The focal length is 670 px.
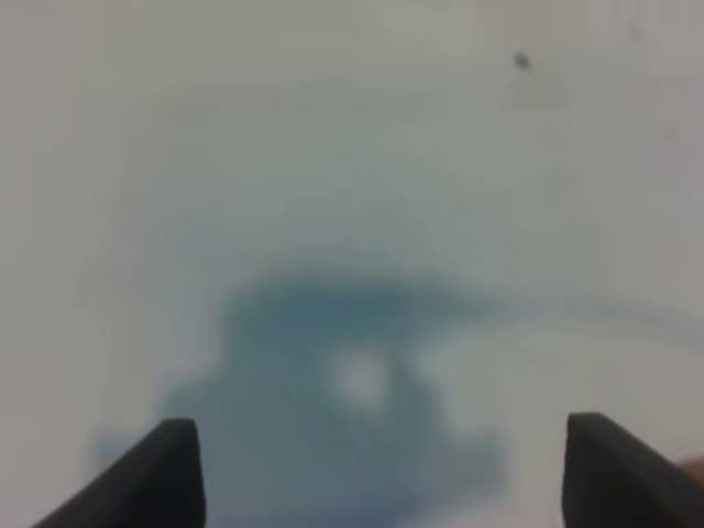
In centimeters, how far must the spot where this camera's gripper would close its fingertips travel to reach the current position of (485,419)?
23.3

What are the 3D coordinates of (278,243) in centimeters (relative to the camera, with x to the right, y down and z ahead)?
(-4.2, -1.3, 35.3)

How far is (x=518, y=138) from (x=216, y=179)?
16.8 centimetres

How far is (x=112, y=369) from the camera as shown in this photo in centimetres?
33.2

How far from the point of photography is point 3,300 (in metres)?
0.34

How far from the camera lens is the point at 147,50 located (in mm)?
383

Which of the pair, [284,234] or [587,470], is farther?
[284,234]

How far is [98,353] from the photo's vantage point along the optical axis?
0.33m

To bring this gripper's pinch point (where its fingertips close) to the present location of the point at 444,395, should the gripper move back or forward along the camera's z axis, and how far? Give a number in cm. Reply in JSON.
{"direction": "forward", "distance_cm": 22.2}

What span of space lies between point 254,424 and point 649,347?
0.696 feet

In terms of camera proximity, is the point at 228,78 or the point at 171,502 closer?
the point at 171,502

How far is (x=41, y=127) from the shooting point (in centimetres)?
36.6

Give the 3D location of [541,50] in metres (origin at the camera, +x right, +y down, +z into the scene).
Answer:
(0.108, -0.129, 0.396)

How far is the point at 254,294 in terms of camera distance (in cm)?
34.9

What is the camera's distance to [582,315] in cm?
36.6

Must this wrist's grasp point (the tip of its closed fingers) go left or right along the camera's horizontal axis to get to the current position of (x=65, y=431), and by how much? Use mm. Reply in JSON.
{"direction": "left", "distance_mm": 143}

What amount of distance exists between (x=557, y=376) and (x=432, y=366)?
6.6 cm

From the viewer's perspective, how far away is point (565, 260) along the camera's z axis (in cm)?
36.9

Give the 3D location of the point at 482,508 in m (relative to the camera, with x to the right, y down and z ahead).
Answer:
(0.061, 0.118, 0.329)

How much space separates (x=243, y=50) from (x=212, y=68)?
0.069 ft

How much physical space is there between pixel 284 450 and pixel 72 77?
0.24m

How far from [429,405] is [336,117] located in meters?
0.16

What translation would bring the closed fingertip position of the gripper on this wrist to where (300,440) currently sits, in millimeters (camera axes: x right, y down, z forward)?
(-32, 56, 210)

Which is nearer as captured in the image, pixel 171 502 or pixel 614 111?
pixel 171 502

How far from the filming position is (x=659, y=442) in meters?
0.34
